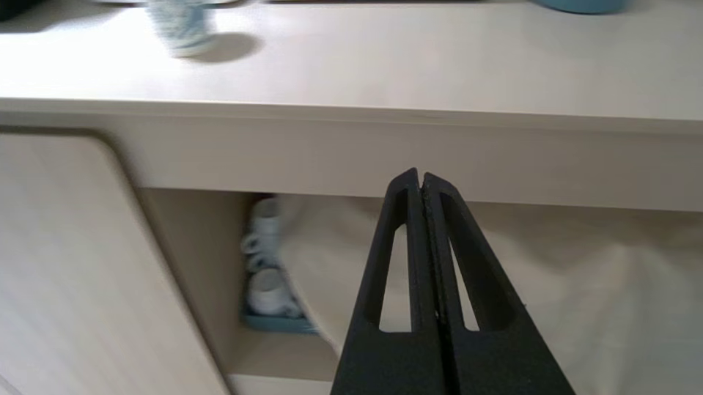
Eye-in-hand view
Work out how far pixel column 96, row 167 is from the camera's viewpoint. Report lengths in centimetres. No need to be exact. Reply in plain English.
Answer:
From the viewpoint of this photo, pixel column 96, row 167 is 48 centimetres away.
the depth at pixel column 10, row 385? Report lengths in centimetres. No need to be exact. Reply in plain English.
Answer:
Measured from the camera, pixel column 10, row 385 is 85 centimetres away.
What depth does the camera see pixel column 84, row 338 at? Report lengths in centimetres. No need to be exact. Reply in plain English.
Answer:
The depth of pixel column 84, row 338 is 71 centimetres.
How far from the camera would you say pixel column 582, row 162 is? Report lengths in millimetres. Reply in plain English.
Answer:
The camera sees pixel column 582, row 162 at a depth of 406 millimetres.
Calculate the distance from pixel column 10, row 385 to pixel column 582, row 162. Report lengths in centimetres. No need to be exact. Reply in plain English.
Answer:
Pixel column 10, row 385 and pixel column 582, row 162 are 98 centimetres apart.
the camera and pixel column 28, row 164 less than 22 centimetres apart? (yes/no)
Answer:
no
